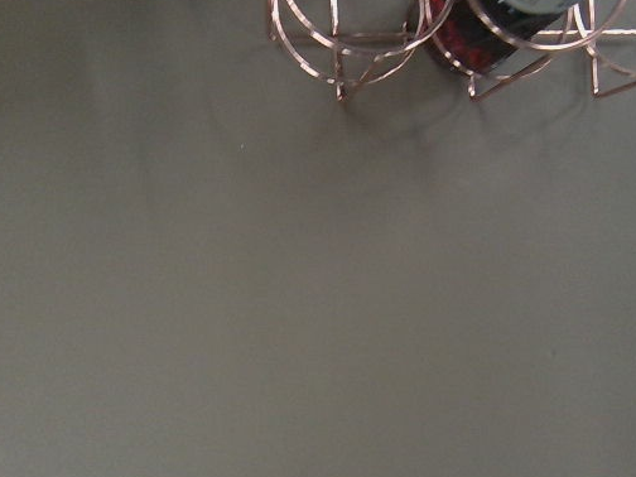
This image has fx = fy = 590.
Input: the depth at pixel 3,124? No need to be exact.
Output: 16 in
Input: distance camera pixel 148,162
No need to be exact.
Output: 16 in
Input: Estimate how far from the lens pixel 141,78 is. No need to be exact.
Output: 16 in
